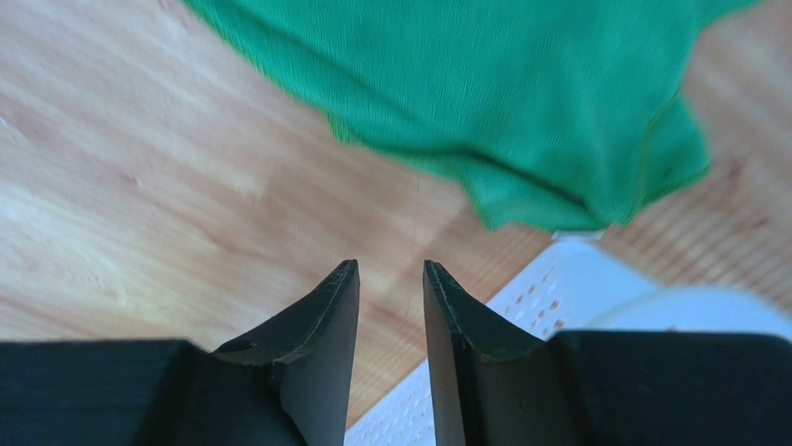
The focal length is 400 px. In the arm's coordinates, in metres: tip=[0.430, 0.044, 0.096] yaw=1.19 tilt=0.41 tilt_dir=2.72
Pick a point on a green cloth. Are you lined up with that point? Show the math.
Green cloth: at (483, 103)
Going straight down, the gripper lands at: (388, 188)
Offset right in the image: about 0.046 m
Offset up in the image: about 0.046 m
Image right, in the arm's axes = (cos(yaw), sin(yaw)) = (cos(1.19), sin(1.19)) = (0.372, 0.928)
Image up, in the arm's axes = (-sin(yaw), cos(yaw)) = (-0.928, 0.372)
Move = offset right * image right + offset up * image up = 0.046 * (0.372, 0.928) + 0.046 * (-0.928, 0.372) = (-0.026, 0.060) m
Target = tip + move = (0.430, 0.044) + (-0.026, 0.060) = (0.404, 0.104) m
Distance to move = sqrt((-0.026)^2 + 0.060^2) = 0.065 m
Lined up (within 0.02 m)? 0.065 >= 0.02, so no
